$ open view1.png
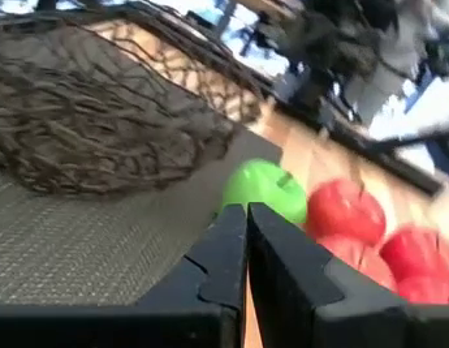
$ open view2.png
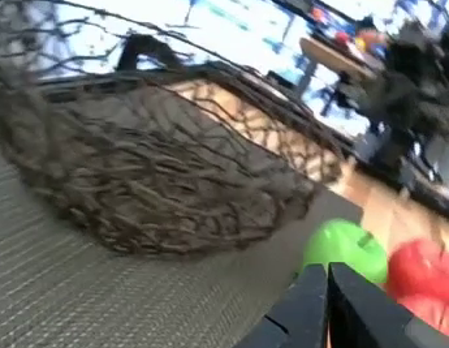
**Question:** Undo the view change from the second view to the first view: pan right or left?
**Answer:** Left

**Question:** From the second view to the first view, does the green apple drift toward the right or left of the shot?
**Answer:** Left

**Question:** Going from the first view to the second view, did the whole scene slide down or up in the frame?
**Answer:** Down

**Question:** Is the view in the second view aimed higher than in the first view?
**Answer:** Yes

